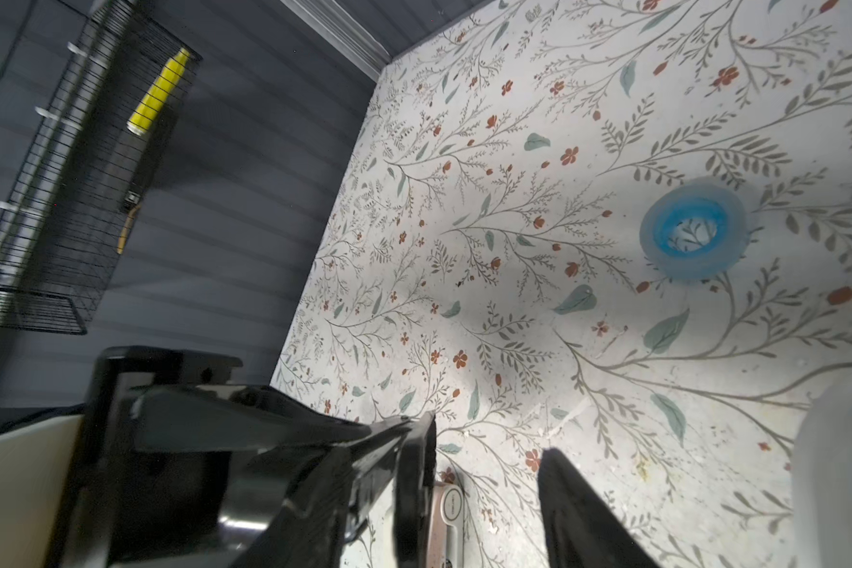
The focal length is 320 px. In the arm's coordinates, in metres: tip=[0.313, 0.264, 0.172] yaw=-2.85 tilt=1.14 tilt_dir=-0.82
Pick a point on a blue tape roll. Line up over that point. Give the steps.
Blue tape roll: pixel (701, 201)
Spot straight below the gripper: (623, 463)
Gap right in the image ~ 0.083 m
Gap up in the image ~ 0.127 m
Image right, in the arm's axes = (cos(yaw), sin(yaw)) = (cos(-2.85), sin(-2.85)) = (-0.958, -0.287)
Image up, in the arm's axes = (-sin(yaw), cos(yaw)) = (0.287, -0.958)
Move = gap right * image right + gap up * image up = 0.083 * (-0.958, -0.287) + 0.127 * (0.287, -0.958) = (-0.043, -0.145) m
Target = tip + move = (0.313, 0.264) + (-0.043, -0.145) = (0.270, 0.119) m
Distance to move = sqrt((-0.043)**2 + (-0.145)**2) = 0.151 m
Lined up before moving (within 0.02 m)? 0.151 >= 0.02, so no
